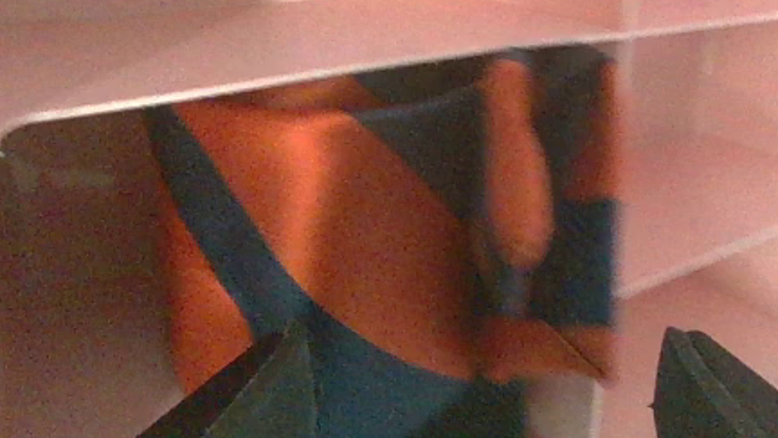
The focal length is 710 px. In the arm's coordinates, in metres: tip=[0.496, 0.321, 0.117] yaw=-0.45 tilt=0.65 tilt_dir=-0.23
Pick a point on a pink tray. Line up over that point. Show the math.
Pink tray: pixel (348, 27)
Spot straight below the gripper: (418, 306)
Error right in the image ≈ 0.010 m, after correcting for the viewing angle (in raw pixels, the point is left of the landing spot)
Error up in the image ≈ 0.037 m
Image right, in the arm's axes = (cos(yaw), sin(yaw)) = (cos(-0.45), sin(-0.45)) = (0.900, -0.435)
Image up, in the arm's axes = (-sin(yaw), cos(yaw)) = (0.435, 0.900)
Move = error right × image right + error up × image up = 0.010 × (0.900, -0.435) + 0.037 × (0.435, 0.900) = (0.025, 0.029) m
Goal = tip + move = (0.496, 0.321) + (0.025, 0.029) = (0.521, 0.350) m
Distance to move = √(0.025² + 0.029²) = 0.038 m
Lined up already (within 0.02 m)? 0.038 ≥ 0.02, so no
